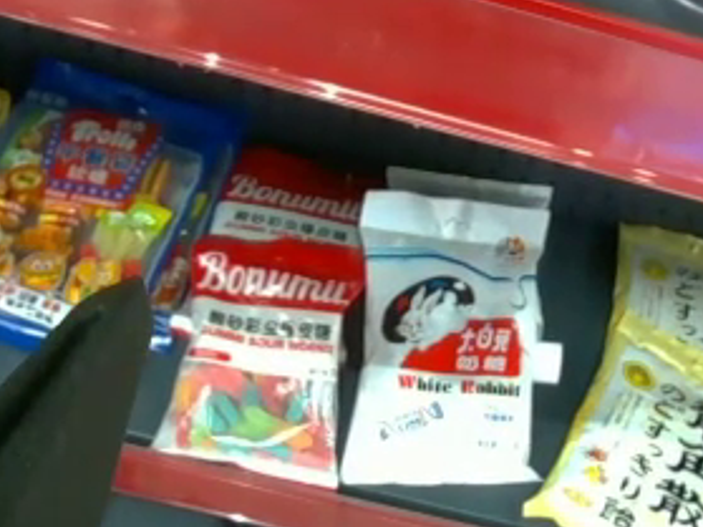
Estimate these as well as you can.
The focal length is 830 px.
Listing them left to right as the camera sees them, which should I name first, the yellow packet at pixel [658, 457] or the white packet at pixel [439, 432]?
The white packet

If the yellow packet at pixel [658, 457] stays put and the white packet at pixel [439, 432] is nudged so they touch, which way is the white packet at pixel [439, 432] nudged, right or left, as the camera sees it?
Right

